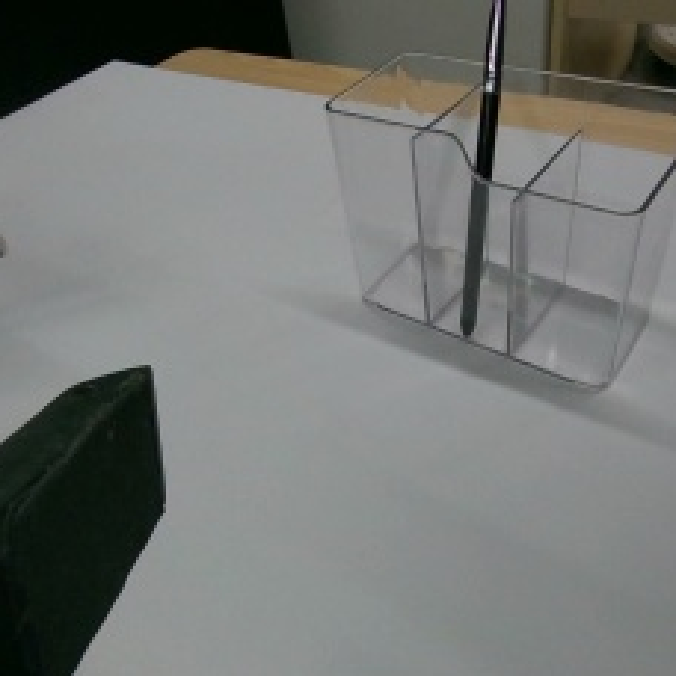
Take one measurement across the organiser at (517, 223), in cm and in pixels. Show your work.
Actual size ~ 11.3 cm
Edge pixels: (456, 336), (523, 69)
Size in the image = sqrt((523 - 456)**2 + (336 - 69)**2) = 275 px
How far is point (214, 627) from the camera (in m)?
0.212
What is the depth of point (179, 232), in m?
0.392
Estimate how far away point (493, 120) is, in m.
0.260
